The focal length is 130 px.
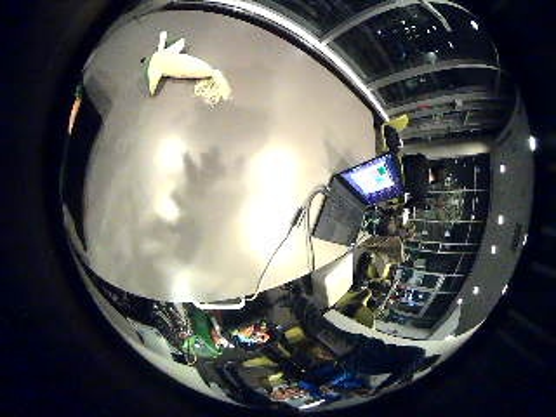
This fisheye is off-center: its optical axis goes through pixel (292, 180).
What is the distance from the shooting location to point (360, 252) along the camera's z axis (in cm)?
200.7

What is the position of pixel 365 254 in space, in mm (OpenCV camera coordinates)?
(1358, 1538, 2058)

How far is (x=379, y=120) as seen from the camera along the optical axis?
2.702 metres

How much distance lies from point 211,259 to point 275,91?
50.6 centimetres

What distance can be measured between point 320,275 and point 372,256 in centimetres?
194.5

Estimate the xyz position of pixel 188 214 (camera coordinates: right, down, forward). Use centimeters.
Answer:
(-23.2, 8.7, 22.4)

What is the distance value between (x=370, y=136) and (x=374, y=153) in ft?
0.414

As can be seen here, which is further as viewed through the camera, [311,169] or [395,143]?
[395,143]

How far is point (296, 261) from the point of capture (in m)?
0.394

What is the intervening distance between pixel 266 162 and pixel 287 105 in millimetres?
207

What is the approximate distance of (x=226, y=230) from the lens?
0.899ft

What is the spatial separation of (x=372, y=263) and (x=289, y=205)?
3028 mm

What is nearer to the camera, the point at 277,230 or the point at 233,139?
the point at 233,139

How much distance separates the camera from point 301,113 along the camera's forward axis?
0.430 metres

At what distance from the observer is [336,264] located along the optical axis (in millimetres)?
1136

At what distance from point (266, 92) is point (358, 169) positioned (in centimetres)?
40.8

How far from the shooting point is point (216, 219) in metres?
0.262

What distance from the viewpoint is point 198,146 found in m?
0.245

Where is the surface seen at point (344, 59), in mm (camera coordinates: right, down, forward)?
(765, -1766, 1494)

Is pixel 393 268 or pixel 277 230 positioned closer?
pixel 277 230

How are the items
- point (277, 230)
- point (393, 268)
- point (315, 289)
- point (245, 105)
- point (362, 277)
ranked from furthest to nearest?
1. point (393, 268)
2. point (362, 277)
3. point (315, 289)
4. point (277, 230)
5. point (245, 105)

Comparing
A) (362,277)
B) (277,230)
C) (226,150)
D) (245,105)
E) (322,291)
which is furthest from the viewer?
(362,277)

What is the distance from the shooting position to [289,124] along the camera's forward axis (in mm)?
399
